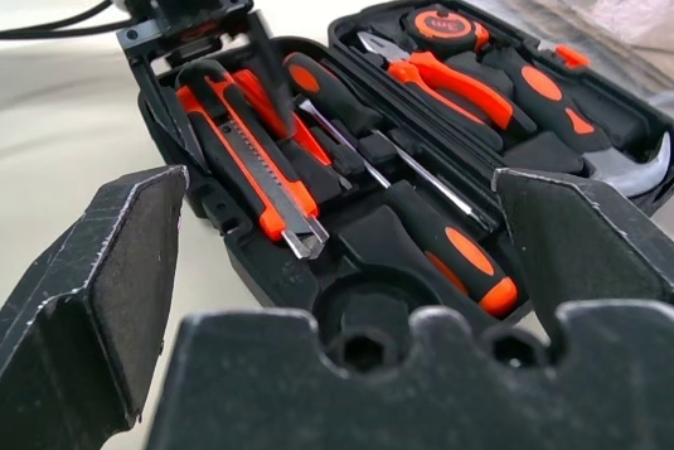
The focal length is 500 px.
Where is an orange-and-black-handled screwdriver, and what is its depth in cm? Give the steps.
Pixel: (445, 32)
Edge pixels: (407, 16), (481, 48)
Span in the image = sqrt((481 - 407)^2 + (48 - 16)^2) = 81 px
Physical span: about 6.5 cm
Distance = focal length * physical span / span in the image = 500 * 6.5 / 81 = 40.1 cm
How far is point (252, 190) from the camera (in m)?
0.249
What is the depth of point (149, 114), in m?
0.281
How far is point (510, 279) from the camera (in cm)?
24.0
